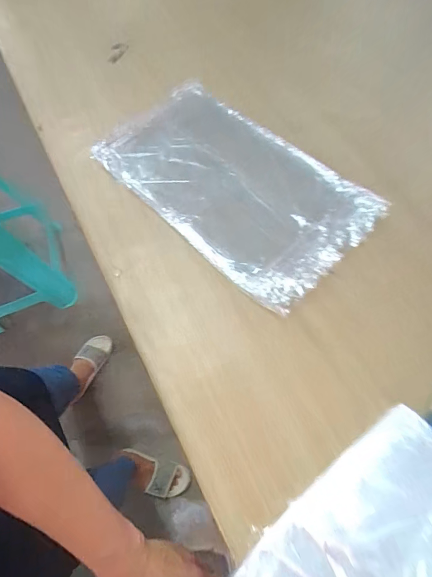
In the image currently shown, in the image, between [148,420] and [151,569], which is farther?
[148,420]

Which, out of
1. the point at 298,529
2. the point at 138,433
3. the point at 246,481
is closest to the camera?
the point at 298,529

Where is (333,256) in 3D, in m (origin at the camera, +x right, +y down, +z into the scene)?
(0.150, -0.041, 0.433)

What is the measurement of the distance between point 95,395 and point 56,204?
2.897 ft

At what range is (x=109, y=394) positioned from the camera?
4.236ft

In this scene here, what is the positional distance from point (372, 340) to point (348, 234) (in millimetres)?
139

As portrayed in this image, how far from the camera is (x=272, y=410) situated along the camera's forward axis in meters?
0.396

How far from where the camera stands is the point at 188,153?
0.540 metres

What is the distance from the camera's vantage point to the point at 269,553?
29.9cm

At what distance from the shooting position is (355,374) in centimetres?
39.5

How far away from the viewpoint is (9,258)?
112.3 cm

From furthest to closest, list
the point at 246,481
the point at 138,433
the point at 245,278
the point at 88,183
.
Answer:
the point at 138,433
the point at 88,183
the point at 245,278
the point at 246,481

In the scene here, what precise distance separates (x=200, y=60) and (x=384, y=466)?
3.093ft

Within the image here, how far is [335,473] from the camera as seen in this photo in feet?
1.079

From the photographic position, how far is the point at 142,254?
1.524 feet

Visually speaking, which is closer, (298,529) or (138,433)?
(298,529)

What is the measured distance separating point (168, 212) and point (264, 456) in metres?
0.335

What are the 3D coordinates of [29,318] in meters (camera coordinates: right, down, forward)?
(-0.796, 0.126, 1.444)

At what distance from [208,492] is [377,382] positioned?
227 millimetres

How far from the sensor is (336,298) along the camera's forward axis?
419mm

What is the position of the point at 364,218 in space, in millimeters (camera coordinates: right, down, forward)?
(199, -94, 453)

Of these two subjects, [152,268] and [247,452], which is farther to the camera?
[152,268]

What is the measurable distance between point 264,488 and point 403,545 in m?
0.131
